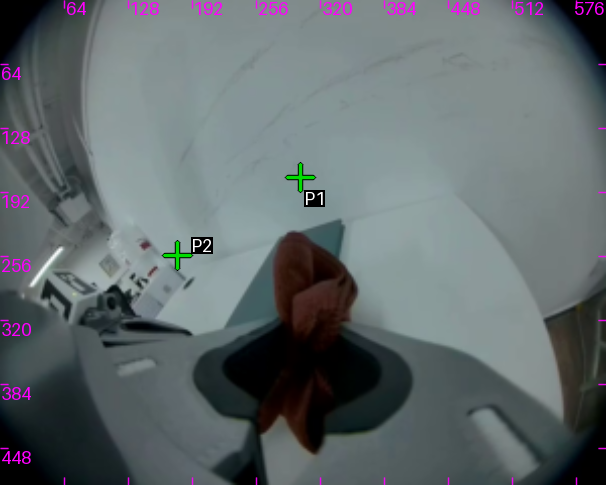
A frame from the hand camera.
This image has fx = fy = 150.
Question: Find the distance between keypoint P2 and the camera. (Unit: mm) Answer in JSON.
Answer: {"result_mm": 799}

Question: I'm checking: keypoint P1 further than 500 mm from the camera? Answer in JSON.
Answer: {"result": false}

